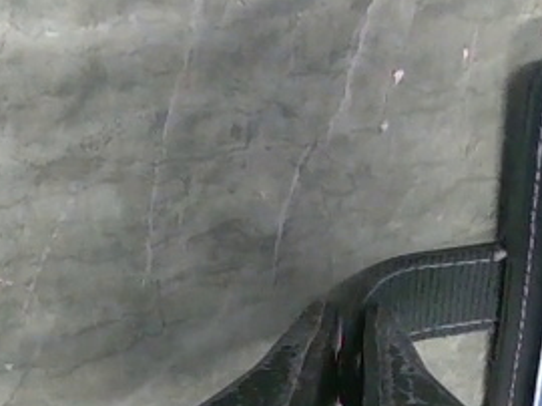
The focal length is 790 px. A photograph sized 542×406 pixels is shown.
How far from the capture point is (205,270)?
144mm

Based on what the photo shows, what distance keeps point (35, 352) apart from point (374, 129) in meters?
0.071

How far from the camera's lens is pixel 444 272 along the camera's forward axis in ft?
0.513

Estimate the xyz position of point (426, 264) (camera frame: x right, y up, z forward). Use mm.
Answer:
(31, -12, 155)

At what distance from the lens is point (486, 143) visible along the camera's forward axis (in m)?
0.150

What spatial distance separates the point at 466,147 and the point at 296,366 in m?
0.061

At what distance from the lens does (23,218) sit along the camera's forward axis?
13.1 cm

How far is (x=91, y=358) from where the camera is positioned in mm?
146

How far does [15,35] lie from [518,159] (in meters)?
0.090

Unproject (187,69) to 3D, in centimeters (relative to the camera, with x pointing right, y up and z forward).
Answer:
(-1.3, 2.1, 12.8)

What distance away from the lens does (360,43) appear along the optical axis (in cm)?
13.4

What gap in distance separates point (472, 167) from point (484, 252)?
19mm

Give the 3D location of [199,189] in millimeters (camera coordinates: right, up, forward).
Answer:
(-12, 2, 138)

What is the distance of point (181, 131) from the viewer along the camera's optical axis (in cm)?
13.2

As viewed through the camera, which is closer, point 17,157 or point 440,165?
point 17,157

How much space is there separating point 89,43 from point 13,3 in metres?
0.011

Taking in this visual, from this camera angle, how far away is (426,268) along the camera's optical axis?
0.508 feet

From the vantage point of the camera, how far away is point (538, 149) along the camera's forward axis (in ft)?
0.467

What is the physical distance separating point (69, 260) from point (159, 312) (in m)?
0.019

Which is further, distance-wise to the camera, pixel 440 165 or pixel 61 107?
pixel 440 165
